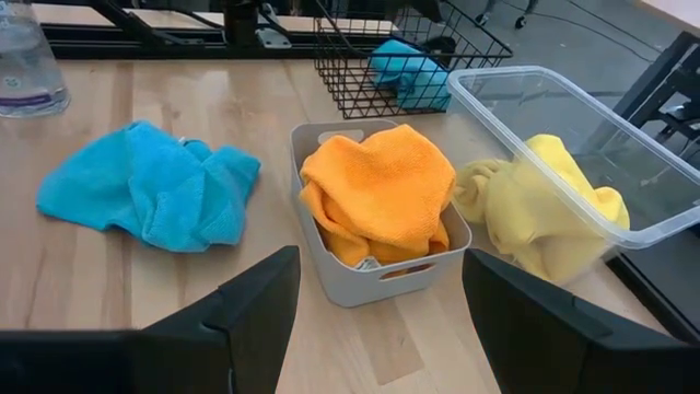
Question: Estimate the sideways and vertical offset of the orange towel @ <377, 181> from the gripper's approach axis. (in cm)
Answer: Move the gripper 1.2 centimeters to the right and 4.4 centimeters down.

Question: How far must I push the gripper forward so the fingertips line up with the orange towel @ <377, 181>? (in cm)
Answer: It's 21.6 centimeters.

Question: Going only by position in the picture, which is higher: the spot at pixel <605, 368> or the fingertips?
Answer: In the picture, the fingertips appear higher than the spot at pixel <605, 368>.

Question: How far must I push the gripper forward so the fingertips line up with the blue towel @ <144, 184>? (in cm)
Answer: It's 21.9 centimeters.

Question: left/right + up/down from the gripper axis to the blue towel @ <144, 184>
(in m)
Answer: The sideways and vertical offset from the gripper's axis to the blue towel @ <144, 184> is 0.208 meters to the left and 0.049 meters down.

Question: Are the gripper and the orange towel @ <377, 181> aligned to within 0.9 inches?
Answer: no

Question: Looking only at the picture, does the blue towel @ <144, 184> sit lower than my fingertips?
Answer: No.

